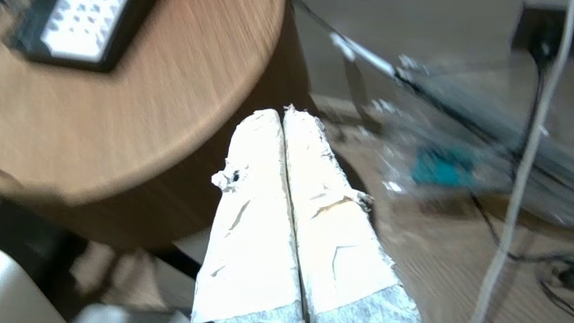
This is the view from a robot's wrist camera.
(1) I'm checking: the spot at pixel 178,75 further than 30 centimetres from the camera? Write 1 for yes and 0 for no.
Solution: 1
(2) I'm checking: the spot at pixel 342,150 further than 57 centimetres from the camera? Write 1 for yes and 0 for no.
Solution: 1
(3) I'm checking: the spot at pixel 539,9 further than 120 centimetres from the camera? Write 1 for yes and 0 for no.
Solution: 0
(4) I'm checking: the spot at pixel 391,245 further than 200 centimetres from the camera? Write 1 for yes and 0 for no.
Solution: 0
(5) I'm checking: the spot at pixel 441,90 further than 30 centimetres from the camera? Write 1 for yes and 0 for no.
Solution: 1
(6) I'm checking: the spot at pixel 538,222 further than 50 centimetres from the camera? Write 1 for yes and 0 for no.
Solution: 1
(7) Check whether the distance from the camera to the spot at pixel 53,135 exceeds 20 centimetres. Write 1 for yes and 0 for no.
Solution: 1
